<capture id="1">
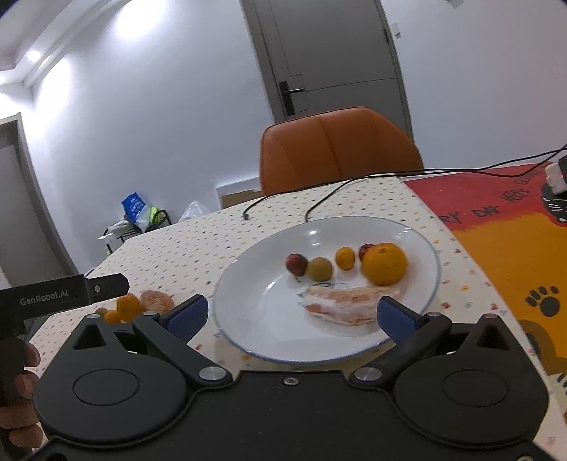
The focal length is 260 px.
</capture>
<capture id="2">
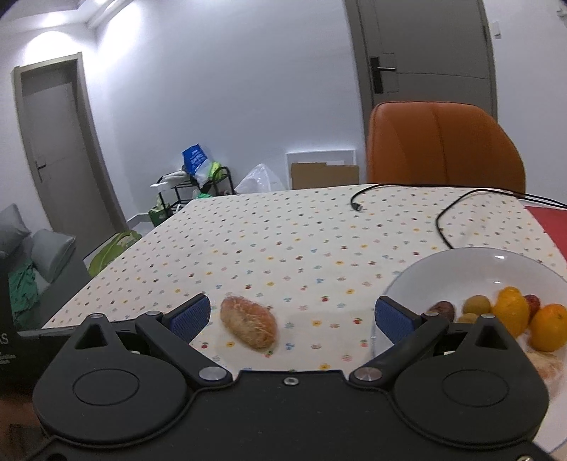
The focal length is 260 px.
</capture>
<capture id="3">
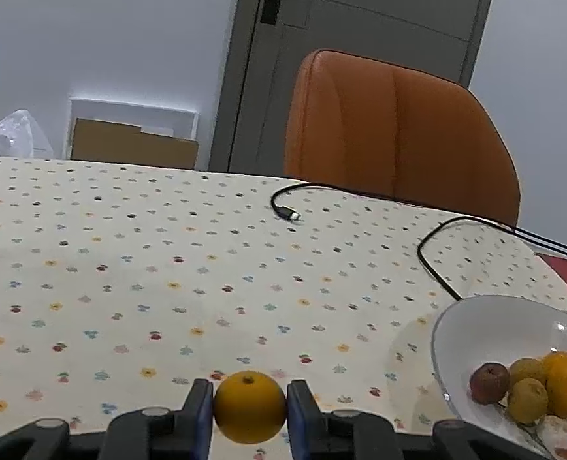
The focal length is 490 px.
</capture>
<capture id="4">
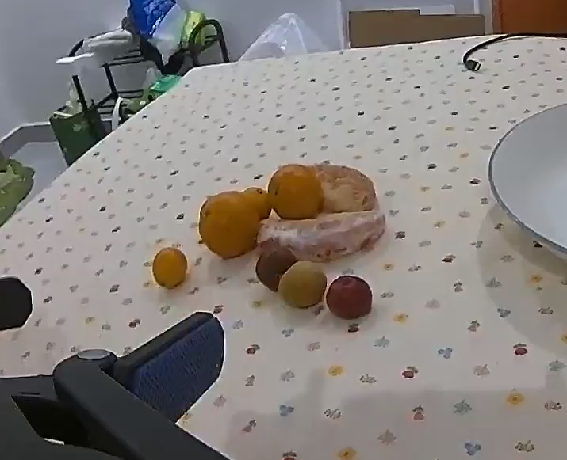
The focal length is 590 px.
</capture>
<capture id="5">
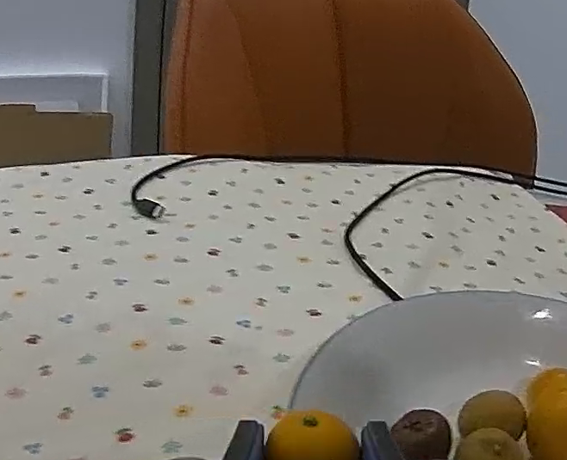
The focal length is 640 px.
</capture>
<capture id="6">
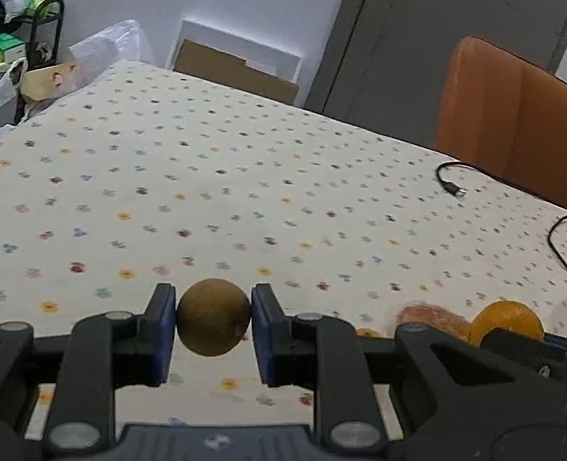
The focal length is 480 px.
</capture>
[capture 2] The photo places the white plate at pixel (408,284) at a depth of two hundred five millimetres.
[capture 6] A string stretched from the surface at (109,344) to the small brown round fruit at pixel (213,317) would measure fifty millimetres.
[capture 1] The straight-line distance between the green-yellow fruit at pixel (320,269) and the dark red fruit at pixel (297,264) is twenty-seven millimetres.
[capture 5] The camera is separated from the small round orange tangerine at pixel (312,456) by one hundred thirty-five millimetres.
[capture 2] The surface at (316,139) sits one thousand six hundred forty-seven millimetres from the camera.
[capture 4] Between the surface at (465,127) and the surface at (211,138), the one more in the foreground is the surface at (465,127).
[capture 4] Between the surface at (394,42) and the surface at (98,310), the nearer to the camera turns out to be the surface at (98,310).
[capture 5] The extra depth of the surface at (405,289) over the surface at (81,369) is eighty-five millimetres.
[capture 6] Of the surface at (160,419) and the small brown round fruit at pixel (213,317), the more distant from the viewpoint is the surface at (160,419).
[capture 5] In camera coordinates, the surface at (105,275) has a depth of three hundred forty-eight millimetres.
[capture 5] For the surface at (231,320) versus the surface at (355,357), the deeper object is the surface at (231,320).
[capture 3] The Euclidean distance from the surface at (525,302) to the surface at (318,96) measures three hundred ninety-three millimetres.
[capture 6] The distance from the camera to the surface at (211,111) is four hundred fifty-four millimetres.
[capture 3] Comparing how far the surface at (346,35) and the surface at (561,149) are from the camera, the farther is the surface at (346,35).
